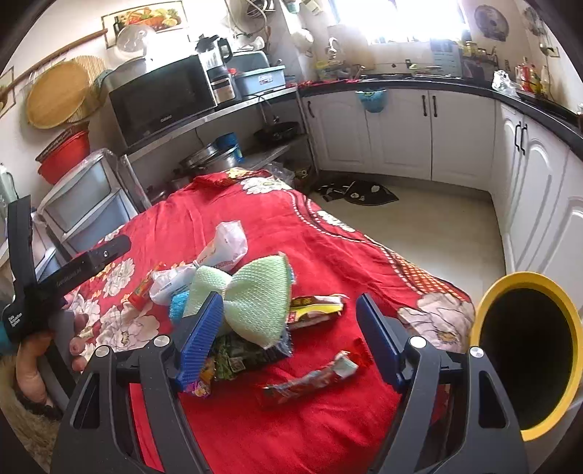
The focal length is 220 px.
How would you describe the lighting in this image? The kitchen is brightly lit, with strong light coming from the window at the back.
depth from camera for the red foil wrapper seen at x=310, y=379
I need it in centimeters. about 16.0 centimeters
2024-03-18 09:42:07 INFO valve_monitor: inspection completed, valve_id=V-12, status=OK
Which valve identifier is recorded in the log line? V-12
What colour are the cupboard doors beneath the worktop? White
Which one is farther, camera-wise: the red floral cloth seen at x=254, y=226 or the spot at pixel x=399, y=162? the spot at pixel x=399, y=162
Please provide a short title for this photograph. Robot gripper above kitchen litter
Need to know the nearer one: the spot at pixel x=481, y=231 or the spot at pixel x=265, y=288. the spot at pixel x=265, y=288
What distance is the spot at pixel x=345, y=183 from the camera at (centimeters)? about 153.0 centimeters
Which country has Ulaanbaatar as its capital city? Mongolia
